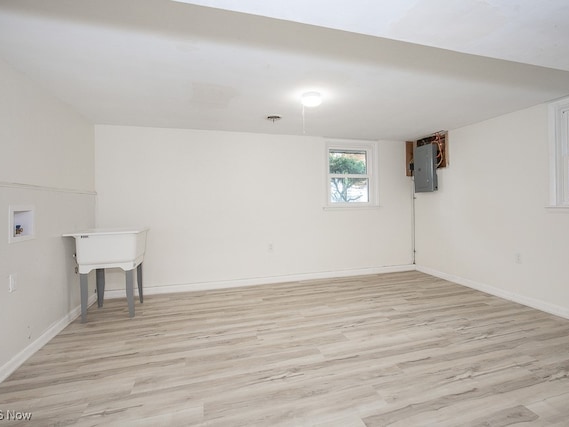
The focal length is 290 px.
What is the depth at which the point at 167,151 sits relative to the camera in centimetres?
387

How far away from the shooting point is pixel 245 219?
4.15 meters

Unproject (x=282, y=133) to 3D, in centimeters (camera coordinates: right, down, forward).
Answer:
(-2, -115, 419)

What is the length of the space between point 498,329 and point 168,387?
271 centimetres

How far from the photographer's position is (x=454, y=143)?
13.2 ft

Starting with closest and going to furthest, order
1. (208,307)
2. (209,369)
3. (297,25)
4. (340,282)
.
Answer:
(297,25) < (209,369) < (208,307) < (340,282)

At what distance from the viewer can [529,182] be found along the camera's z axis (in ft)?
10.1

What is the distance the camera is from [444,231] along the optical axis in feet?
13.9

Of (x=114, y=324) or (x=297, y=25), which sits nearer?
(x=297, y=25)

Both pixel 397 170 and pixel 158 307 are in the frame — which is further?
pixel 397 170

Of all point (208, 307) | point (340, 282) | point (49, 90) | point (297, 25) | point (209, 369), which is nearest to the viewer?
point (297, 25)

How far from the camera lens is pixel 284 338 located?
8.16 ft

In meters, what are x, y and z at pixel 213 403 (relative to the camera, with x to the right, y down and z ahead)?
(-0.41, 1.09, 1.70)

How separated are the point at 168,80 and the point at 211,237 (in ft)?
7.08

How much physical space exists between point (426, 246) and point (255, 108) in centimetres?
341

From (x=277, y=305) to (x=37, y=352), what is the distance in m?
2.08

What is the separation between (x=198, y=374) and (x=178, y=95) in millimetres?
2319

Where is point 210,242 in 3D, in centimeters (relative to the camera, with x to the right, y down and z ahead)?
(-100, 40, 402)

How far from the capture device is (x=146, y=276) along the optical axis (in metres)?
3.84

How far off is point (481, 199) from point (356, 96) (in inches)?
88.3

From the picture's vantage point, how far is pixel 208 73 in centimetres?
226

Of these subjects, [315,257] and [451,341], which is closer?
[451,341]

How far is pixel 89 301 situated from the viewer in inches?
135
